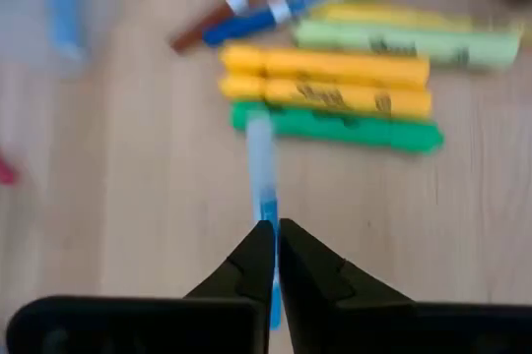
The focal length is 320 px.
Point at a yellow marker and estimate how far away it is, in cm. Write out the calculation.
Pixel: (401, 104)
Edge pixels: (221, 89), (430, 106)
Apparent size = √((430 - 221)² + (106 - 89)²) = 210 px
Real size ≈ 12.4 cm
Depth = focal length · real size / apparent size = 320 · 12.4 / 210 = 18.9 cm
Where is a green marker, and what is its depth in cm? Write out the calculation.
Pixel: (367, 131)
Edge pixels: (231, 115), (444, 140)
Apparent size = √((444 - 231)² + (140 - 115)²) = 214 px
Real size ≈ 12.8 cm
Depth = focal length · real size / apparent size = 320 · 12.8 / 214 = 19.1 cm
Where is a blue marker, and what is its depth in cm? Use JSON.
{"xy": [260, 147], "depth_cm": 21.1}
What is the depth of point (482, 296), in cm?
18.2
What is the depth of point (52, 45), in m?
0.241
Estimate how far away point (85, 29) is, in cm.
23.2
